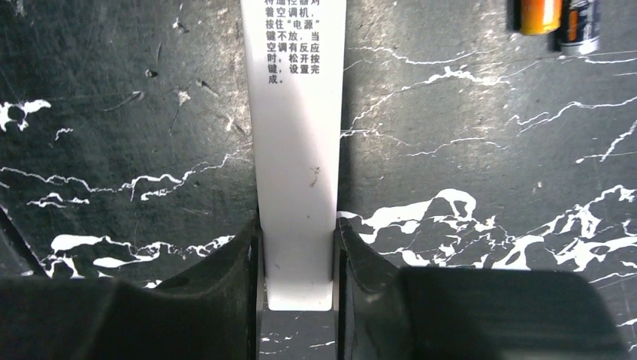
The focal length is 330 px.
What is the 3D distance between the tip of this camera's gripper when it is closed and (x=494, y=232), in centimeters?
9.3

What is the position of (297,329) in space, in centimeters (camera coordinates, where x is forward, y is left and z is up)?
(19.0, 1.3, -8.6)

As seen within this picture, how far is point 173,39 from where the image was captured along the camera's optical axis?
0.372 feet

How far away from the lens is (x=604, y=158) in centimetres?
13.8

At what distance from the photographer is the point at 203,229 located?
15.4 cm

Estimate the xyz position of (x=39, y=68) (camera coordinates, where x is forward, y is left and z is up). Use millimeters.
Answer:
(118, 102, 42)

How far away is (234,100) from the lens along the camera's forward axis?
0.408 feet

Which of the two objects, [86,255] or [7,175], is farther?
[86,255]

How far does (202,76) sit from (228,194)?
5.1cm

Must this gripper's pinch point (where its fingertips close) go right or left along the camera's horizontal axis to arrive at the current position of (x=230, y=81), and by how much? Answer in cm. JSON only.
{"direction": "left", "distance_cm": 2.5}

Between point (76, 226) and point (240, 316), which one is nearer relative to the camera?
point (240, 316)

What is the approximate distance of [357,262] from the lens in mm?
89

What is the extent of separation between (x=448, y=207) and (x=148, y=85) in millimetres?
135

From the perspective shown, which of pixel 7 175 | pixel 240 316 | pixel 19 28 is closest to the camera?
pixel 240 316

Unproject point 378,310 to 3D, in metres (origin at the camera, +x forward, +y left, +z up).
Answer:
(0.054, -0.010, -0.021)

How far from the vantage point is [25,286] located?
3.3 centimetres

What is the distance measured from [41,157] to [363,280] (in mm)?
144

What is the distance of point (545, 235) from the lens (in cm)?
15.8

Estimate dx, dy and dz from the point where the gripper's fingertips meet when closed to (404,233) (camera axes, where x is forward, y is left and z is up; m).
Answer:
(0.007, -0.049, -0.007)

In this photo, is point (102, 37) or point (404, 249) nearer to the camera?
point (102, 37)

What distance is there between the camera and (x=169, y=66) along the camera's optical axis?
0.118 m

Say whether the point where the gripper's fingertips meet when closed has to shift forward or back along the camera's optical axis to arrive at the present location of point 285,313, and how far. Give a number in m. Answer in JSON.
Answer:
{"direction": "forward", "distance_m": 0.034}

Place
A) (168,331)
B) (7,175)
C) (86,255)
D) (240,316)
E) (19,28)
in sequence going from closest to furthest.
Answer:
(168,331)
(240,316)
(19,28)
(7,175)
(86,255)

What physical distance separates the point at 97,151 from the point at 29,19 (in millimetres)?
50

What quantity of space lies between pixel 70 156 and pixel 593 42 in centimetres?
20.0

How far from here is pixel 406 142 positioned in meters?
0.133

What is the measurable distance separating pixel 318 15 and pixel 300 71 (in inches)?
0.63
